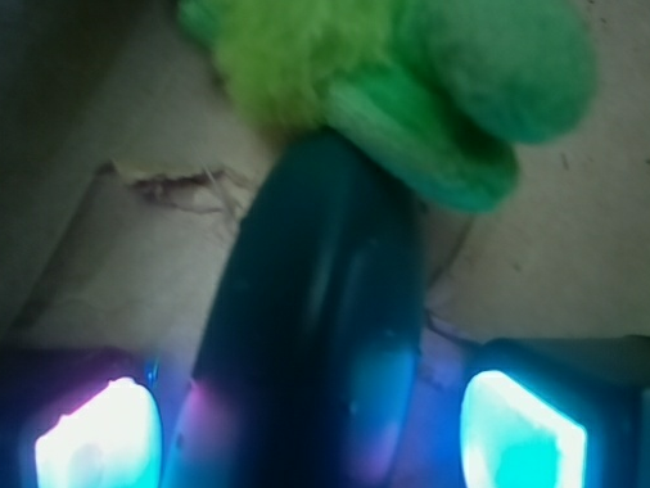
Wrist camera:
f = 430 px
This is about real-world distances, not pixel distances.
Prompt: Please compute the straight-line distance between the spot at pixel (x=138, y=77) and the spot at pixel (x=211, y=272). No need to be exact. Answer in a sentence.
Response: Going straight from the spot at pixel (x=138, y=77) to the spot at pixel (x=211, y=272) covers 4 cm.

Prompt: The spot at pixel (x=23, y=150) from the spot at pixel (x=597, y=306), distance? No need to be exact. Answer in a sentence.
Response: The real-world distance between the spot at pixel (x=23, y=150) and the spot at pixel (x=597, y=306) is approximately 10 cm.

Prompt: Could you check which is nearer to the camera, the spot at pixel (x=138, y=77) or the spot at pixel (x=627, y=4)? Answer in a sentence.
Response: Between the spot at pixel (x=138, y=77) and the spot at pixel (x=627, y=4), the one more in the foreground is the spot at pixel (x=138, y=77).

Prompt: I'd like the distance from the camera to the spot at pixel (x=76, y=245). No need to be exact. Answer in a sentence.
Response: The photo places the spot at pixel (x=76, y=245) at a depth of 6 cm.

